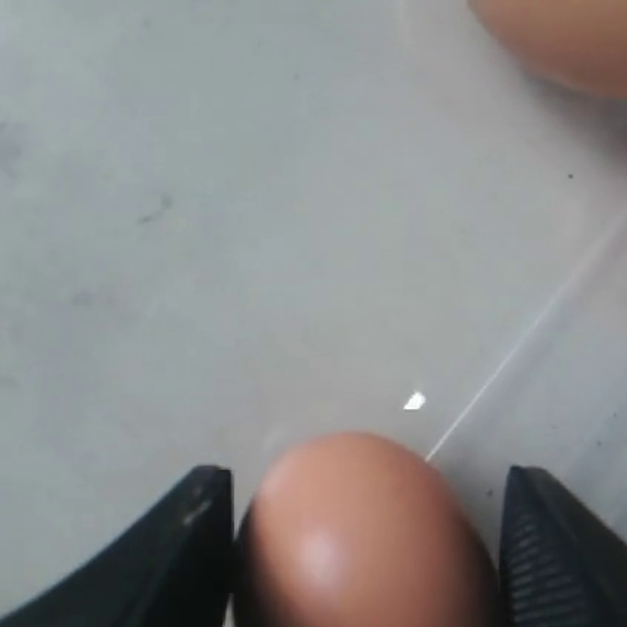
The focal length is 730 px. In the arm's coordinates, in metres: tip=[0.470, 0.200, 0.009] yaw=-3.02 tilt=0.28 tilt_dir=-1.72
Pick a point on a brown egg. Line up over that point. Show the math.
Brown egg: at (368, 611)
Going straight down, the gripper lands at: (374, 519)
Error right in the picture ≈ -0.003 m
Error up in the picture ≈ -0.005 m
Picture right, in the arm's axes = (cos(yaw), sin(yaw)) = (cos(-3.02), sin(-3.02)) = (-0.993, -0.121)
Picture up, in the arm's axes = (-sin(yaw), cos(yaw)) = (0.121, -0.993)
Move = error right × picture right + error up × picture up = -0.003 × (-0.993, -0.121) + (-0.005) × (0.121, -0.993) = (0.002, 0.005) m
New position = tip + move = (0.470, 0.200) + (0.002, 0.005) = (0.472, 0.205) m
Length of the move = √(0.002² + 0.005²) = 0.005 m
Lined up to begin with (within 0.02 m)? 0.005 < 0.02, so yes
